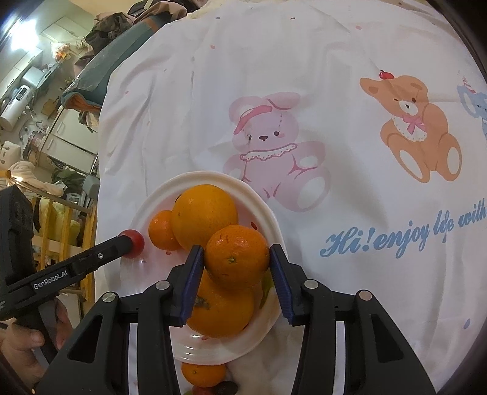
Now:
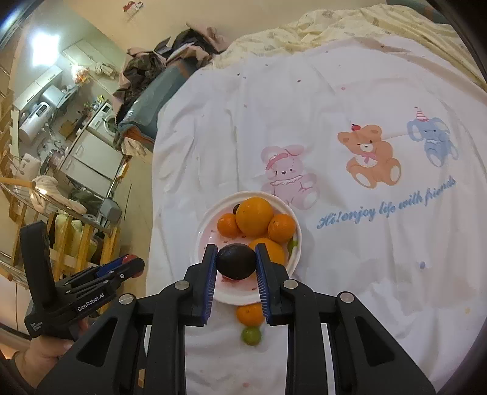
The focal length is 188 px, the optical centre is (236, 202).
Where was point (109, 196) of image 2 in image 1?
[93, 171]
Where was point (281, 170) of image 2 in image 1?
[259, 133]
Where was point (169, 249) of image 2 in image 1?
hidden
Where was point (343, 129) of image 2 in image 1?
[367, 75]
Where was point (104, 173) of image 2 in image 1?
[86, 148]
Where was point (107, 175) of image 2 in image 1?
[89, 149]
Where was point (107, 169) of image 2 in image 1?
[89, 144]
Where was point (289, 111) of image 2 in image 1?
[277, 50]
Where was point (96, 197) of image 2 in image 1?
[79, 174]
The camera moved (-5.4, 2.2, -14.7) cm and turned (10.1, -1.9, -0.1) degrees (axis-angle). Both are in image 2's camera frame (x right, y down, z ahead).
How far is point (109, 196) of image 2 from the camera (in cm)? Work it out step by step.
Match in image 1: (93, 171)
Lens distortion: too large to triangulate
Depth by eye ≈ 203.9 cm
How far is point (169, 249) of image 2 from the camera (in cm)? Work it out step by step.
Match in image 1: hidden, so can't triangulate
Depth by eye ≈ 36.0 cm
